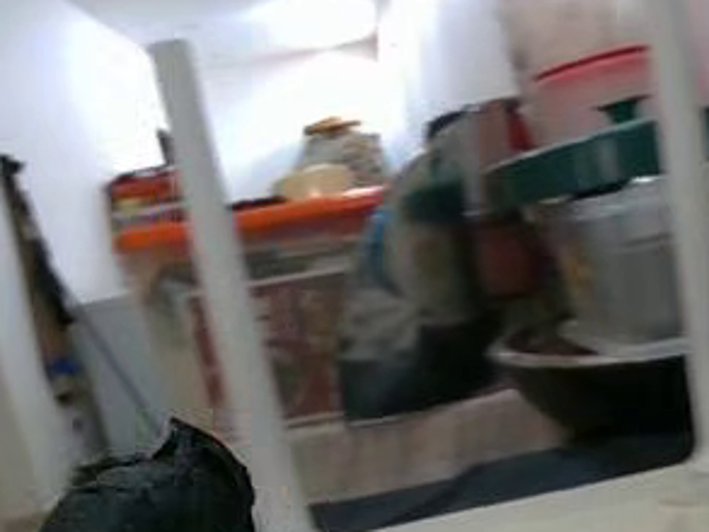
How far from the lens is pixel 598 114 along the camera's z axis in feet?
4.42

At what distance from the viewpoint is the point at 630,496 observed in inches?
26.39

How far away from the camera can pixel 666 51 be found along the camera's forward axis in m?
0.67

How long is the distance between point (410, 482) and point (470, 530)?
54.5 cm

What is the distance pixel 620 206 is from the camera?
0.83 metres

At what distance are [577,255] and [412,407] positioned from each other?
14.11 inches

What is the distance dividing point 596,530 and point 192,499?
0.61 m

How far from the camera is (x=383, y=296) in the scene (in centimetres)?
123.0

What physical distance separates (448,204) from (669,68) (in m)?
0.60

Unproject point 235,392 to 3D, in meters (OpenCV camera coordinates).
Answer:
(-0.079, 0.087, 0.687)

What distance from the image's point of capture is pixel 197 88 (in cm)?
67.3

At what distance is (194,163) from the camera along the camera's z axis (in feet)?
2.20

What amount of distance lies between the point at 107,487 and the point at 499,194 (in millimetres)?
934

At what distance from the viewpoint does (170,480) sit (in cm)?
9.0

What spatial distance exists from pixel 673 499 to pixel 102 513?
25.18 inches

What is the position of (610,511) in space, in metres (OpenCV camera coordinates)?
(0.178, 0.171, 0.662)

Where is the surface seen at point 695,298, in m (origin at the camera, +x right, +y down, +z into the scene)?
(0.242, 0.022, 0.679)

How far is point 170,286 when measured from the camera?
127.0cm
